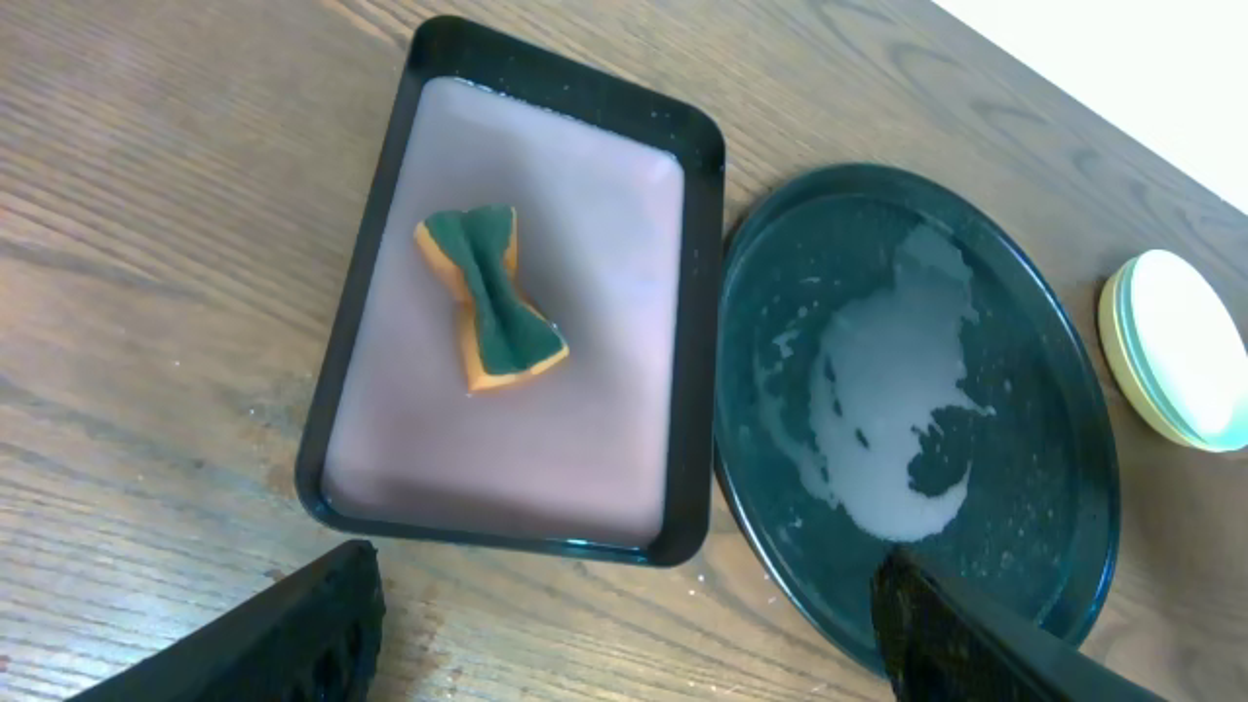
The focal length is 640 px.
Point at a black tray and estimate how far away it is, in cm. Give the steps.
Pixel: (461, 49)
Edge pixels: (487, 545), (615, 79)
Size in pixels = √((615 - 487)² + (545 - 79)²) = 483 px
Actual size ≈ 26.9 cm
Distance from the camera = focal length × actual size / size in pixels = 640 × 26.9 / 483 = 35.6 cm
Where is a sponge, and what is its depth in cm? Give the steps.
Pixel: (513, 348)
Edge pixels: (460, 210), (522, 379)
Size in pixels = √((522 - 460)² + (379 - 210)²) = 180 px
Actual size ≈ 8.8 cm
Distance from the camera = focal length × actual size / size in pixels = 640 × 8.8 / 180 = 31.3 cm
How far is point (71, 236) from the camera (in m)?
0.27
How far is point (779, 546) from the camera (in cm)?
36.1
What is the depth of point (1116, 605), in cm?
46.1
